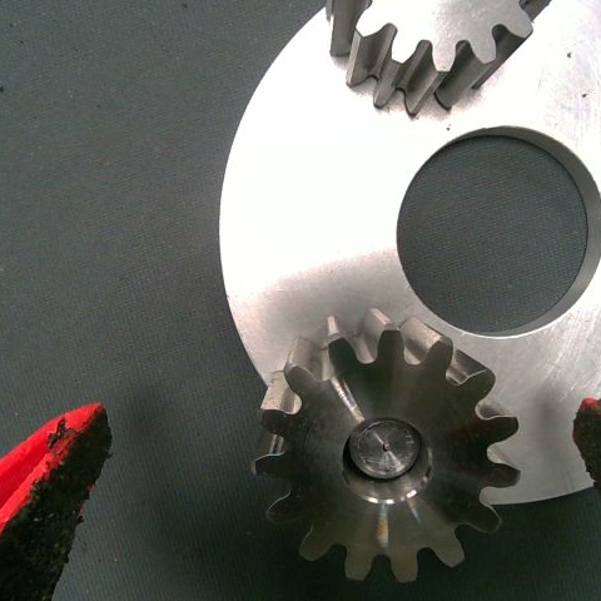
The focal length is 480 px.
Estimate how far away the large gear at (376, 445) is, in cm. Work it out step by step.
Actual size: about 4.5 cm
Endpoints: (264, 398), (481, 490)
Size in the image = sqrt((481 - 264)^2 + (490 - 398)^2) = 236 px
Distance = focal length * actual size / size in the image = 480 * 4.5 / 236 = 9.2 cm
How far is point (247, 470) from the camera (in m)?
0.13
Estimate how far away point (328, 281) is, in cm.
11.8
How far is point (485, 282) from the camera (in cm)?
12.4
